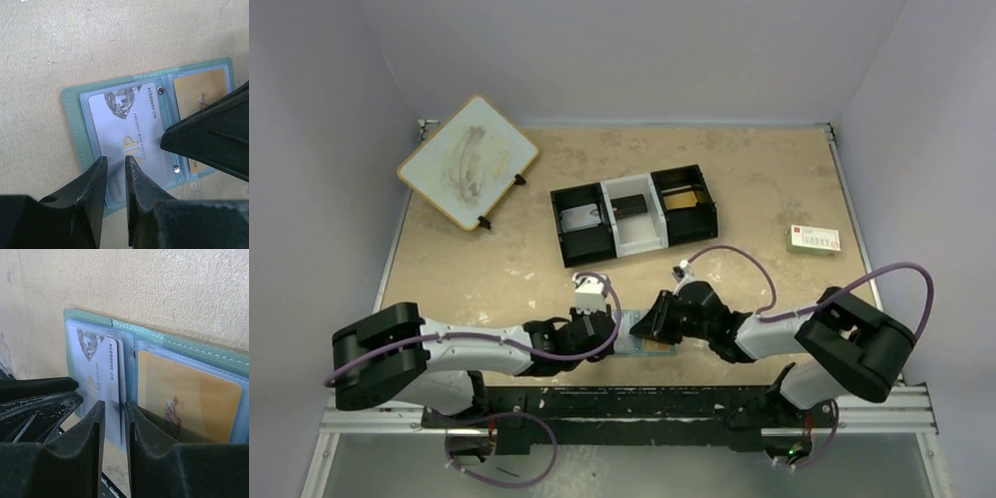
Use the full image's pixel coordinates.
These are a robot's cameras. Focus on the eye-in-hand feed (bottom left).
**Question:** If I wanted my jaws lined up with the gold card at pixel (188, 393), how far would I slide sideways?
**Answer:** Roughly 3.6 centimetres to the right.

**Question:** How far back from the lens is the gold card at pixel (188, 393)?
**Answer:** Close to 10.7 centimetres.

